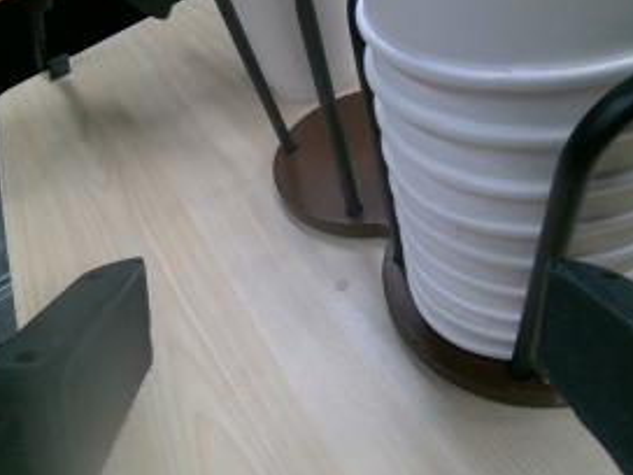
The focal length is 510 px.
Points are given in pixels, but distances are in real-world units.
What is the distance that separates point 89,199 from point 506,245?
0.905 ft

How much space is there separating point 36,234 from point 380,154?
0.805 feet

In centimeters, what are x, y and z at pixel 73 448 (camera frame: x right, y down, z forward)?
(-3.3, 2.8, 6.5)

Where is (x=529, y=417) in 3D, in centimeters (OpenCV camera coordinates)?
(7.3, 6.2, 17.3)

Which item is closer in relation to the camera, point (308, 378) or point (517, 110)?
point (517, 110)

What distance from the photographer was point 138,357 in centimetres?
9.0

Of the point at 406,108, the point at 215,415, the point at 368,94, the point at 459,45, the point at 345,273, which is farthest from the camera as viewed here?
the point at 345,273

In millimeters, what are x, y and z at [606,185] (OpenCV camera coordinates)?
(62, -11, 110)

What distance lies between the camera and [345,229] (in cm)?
24.1

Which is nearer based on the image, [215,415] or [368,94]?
[368,94]

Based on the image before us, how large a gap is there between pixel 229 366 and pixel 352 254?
0.248 feet

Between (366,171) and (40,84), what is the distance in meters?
0.37

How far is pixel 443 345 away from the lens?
18.7 cm

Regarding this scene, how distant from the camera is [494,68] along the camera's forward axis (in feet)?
0.32

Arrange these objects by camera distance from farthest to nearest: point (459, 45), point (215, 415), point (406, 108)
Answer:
point (215, 415), point (406, 108), point (459, 45)

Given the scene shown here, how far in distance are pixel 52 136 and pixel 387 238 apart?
300 mm

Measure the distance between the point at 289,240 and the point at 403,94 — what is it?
0.14m

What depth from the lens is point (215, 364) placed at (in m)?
0.22

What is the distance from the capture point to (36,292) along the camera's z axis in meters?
0.28

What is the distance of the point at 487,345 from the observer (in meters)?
0.17

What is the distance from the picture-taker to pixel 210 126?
13.45 inches

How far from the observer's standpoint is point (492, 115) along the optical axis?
4.11 inches

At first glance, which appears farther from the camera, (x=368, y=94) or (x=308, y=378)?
(x=308, y=378)
